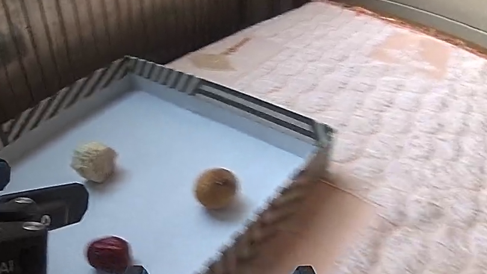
Input: Were the wrinkled red date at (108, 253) exchanged with an item placed at the very middle of the picture, in which direction, right or left, would the wrinkled red date be carried?
A: left
B: right
Output: B
Input: If the wrinkled red date is tapped gently on its left side as the camera sees it, so it shifts a bit, are the brownish fruit at (215, 188) and the wrinkled red date further apart or closer together afterwards?
A: closer together
B: further apart
Output: A
